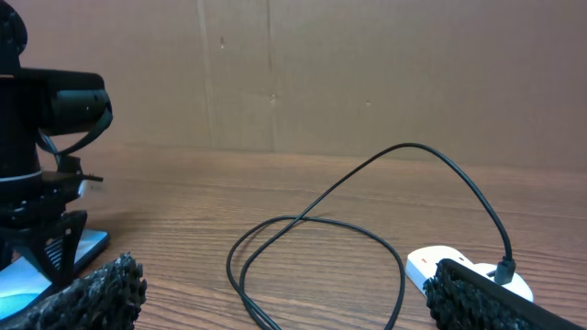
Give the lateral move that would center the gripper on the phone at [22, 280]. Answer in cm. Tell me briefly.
Around 28.8 cm to the left.
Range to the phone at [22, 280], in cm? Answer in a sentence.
Its depth is about 31.6 cm.
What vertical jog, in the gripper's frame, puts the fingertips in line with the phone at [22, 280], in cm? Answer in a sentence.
Jog 17.4 cm down.
